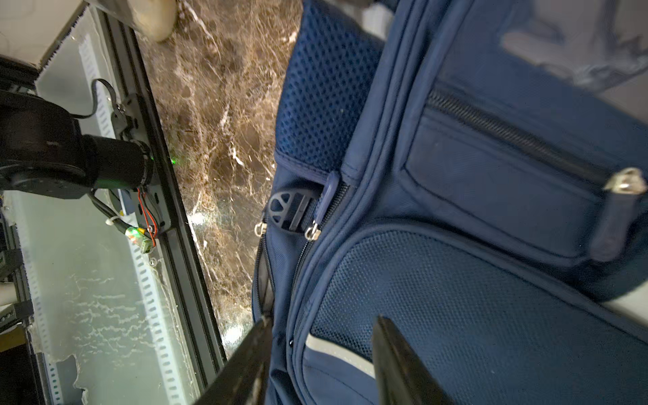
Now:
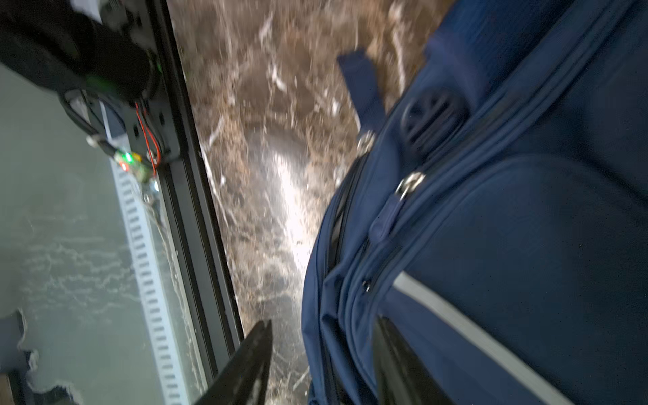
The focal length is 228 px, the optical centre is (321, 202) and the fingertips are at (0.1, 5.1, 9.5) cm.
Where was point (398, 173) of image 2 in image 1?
[292, 248]
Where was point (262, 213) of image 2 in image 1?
[235, 270]
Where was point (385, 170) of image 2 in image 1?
[280, 248]
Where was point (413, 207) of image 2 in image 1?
[304, 278]
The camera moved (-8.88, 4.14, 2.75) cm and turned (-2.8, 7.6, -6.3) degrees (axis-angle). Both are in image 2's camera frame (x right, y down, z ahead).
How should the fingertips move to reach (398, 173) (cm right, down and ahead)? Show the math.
Match in image 1: (292, 248)
Lens distortion: small
With the camera's turn undone = (292, 248) rotated by (2.8, -7.6, 6.3) degrees = (257, 232)
Shift in x = 257 - 398 = -141 px
Pixels from centre = 257 - 321 = -64 px
Depth = (focal length * move right - pixels from centre * move ahead) / shift = (228 * (-8.88) - (-64) * 2.75) / (-141) = (-2024.64 - (-176)) / (-141) = -1848.64 / (-141) = 13.1 cm
Right of the camera: about 4.4 cm
Down from the camera: about -1.5 cm
From the fingertips = (right, down, depth) - fingertips = (4.4, -1.5, 13.1) - (0.1, 5.1, 9.5) = (4.3, -6.6, 3.6) cm
Would closing now pinch that exact spot? no
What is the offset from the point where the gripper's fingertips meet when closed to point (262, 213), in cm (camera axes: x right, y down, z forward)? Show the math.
Match in image 1: (235, 270)
Lens distortion: small
With the camera's turn undone = (235, 270) rotated by (2.8, -7.6, 6.3) degrees = (193, 250)
Shift in x = 193 - 262 = -69 px
Pixels from centre = 193 - 321 = -128 px
Depth = (focal length * move right - pixels from centre * move ahead) / shift = (228 * (-8.88) - (-128) * 2.75) / (-69) = (-2024.64 - (-352)) / (-69) = -1672.64 / (-69) = 24.2 cm
Right of the camera = (x - centre x) * depth / focal length = (262 - 321) * 24.2 / 228 = -6.3 cm
Down from the camera = (y - centre y) * depth / focal length = (213 - 202) * 24.2 / 228 = 1.2 cm
From the fingertips = (right, down, depth) - fingertips = (-6.3, 1.2, 24.2) - (0.1, 5.1, 9.5) = (-6.4, -3.9, 14.7) cm
Would closing now pinch that exact spot? no
